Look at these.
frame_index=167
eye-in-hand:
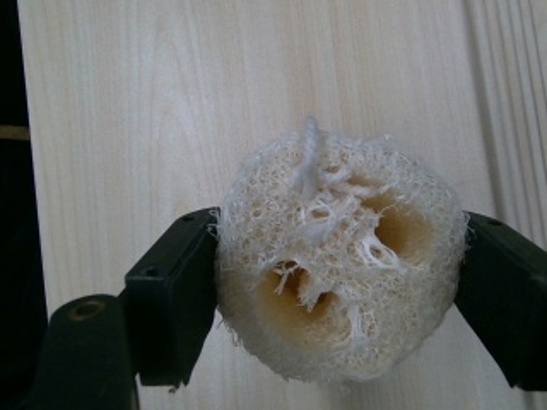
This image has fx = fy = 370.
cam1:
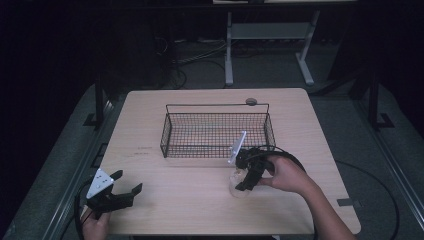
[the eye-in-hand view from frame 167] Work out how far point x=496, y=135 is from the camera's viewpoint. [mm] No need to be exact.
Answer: 155
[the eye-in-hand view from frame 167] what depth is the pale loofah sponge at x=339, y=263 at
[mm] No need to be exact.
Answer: 73
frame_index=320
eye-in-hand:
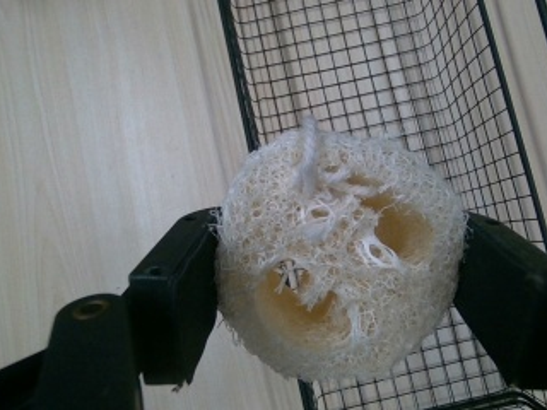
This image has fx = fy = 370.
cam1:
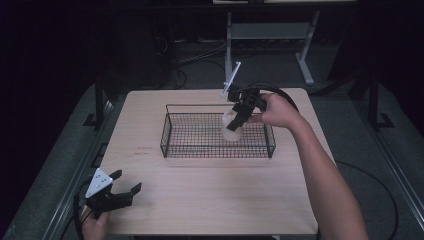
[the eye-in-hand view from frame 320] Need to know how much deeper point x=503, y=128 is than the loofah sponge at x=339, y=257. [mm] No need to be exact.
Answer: 196
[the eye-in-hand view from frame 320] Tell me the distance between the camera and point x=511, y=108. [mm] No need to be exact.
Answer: 199
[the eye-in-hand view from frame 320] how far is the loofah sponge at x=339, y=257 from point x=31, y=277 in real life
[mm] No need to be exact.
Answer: 291
